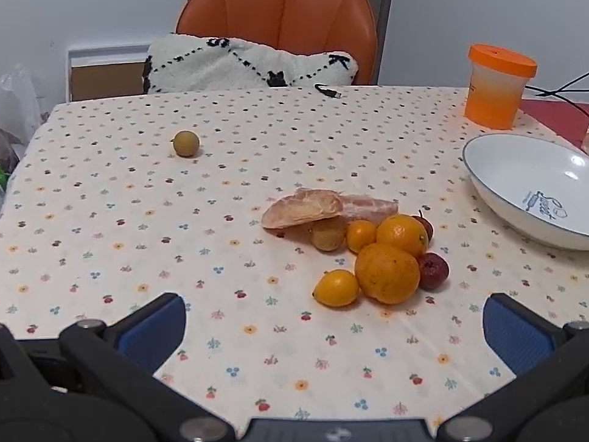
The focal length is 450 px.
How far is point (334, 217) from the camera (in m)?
0.34
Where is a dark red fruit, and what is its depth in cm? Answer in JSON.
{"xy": [434, 270], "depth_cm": 30.9}
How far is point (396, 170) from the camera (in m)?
0.47
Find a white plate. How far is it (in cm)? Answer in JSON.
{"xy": [546, 187], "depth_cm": 47.1}
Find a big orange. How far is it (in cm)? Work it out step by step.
Pixel: (403, 232)
Edges: (380, 223), (427, 243)
Span in pixels = √((427 − 380)² + (243 − 223)²) = 51 px
Real span ≈ 3.7 cm
Depth = focal length × real span ÷ span in pixels = 450 × 3.7 ÷ 51 = 32.6 cm
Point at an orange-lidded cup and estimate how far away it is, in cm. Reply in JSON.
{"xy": [501, 72], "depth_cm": 58.0}
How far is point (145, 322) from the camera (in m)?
0.11
